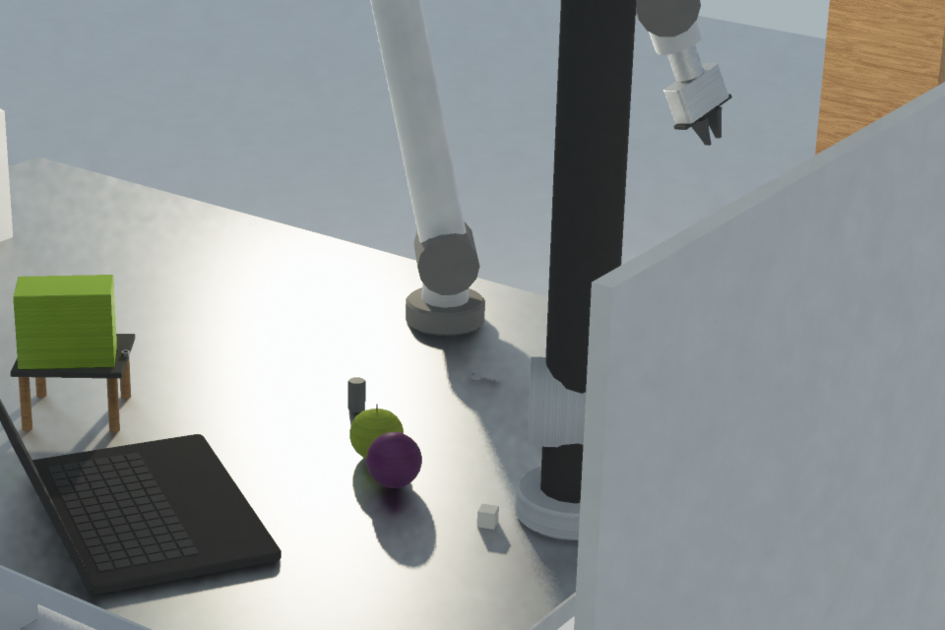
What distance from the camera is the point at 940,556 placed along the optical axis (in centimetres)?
254.0

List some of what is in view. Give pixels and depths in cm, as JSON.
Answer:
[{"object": "cylinder", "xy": [356, 395], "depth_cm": 258.9}, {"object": "box", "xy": [65, 322], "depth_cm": 247.8}]

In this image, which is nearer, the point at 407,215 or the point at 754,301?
the point at 754,301

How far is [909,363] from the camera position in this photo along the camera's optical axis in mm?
2265

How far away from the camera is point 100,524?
2287 mm

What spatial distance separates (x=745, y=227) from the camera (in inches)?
71.26

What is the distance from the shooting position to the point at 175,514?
2.315 meters

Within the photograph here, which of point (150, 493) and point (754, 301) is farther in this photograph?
point (150, 493)

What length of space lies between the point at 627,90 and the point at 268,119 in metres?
3.997

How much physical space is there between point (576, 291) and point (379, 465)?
1.124 feet

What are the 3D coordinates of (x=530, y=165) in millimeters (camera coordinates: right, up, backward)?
(163, 421, -5709)

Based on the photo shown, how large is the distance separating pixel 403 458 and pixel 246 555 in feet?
0.793

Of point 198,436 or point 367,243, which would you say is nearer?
point 198,436

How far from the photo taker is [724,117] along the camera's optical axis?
243.35 inches

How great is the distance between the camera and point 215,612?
7.029 feet

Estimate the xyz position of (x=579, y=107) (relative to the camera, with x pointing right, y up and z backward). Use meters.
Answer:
(0.113, 0.218, -2.132)

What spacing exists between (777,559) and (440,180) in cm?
89.8

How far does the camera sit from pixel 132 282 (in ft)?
9.823
